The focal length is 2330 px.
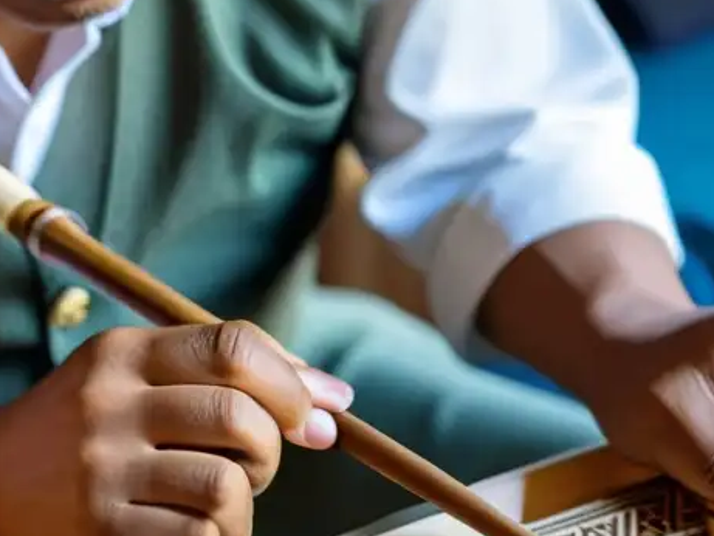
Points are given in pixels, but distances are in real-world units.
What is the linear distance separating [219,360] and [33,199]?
0.19 metres

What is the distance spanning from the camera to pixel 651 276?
1478mm

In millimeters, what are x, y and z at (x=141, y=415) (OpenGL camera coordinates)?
(-107, -74, -1166)

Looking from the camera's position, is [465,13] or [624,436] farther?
[465,13]

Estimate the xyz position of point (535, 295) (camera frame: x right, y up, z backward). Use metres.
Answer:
(0.12, -0.02, -1.50)

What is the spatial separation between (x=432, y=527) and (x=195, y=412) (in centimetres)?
15

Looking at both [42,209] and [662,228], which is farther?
[662,228]

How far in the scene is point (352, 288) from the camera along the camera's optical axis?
8.39 feet

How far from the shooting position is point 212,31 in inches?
59.1

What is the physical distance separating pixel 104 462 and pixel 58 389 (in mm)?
48

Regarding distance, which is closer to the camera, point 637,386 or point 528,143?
point 637,386

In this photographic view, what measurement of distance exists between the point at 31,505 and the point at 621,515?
31cm

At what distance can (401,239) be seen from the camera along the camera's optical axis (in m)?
1.64

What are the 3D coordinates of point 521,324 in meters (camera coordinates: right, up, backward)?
(0.11, -0.04, -1.52)

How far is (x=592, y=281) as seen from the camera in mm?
1464

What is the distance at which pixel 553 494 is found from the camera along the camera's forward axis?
1.27 m

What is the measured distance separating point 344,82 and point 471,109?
0.29ft

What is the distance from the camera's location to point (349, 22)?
1.57 m

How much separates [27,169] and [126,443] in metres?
0.37

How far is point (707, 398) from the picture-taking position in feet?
4.20

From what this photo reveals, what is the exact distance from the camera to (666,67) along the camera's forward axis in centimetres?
252
